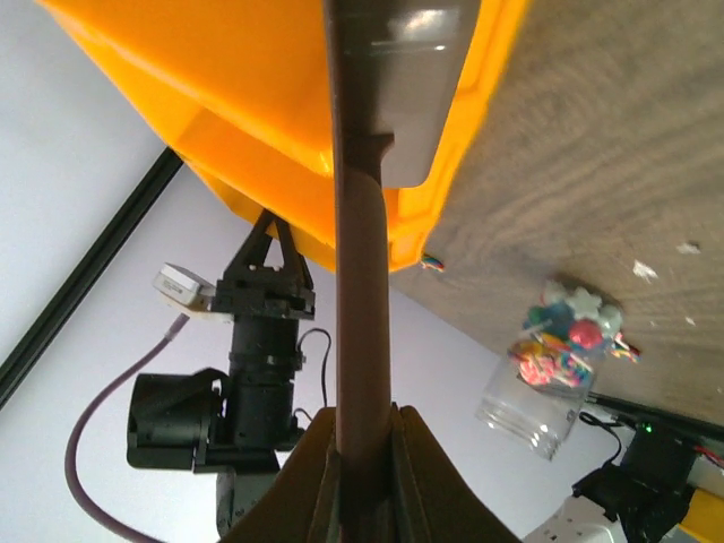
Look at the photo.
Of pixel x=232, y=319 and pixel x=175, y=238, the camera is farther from pixel x=175, y=238.
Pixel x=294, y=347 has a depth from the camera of 0.380 m.
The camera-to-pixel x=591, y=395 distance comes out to 0.638 m.
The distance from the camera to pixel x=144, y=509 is 0.703 m.
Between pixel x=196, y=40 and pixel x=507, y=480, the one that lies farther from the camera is pixel x=507, y=480.
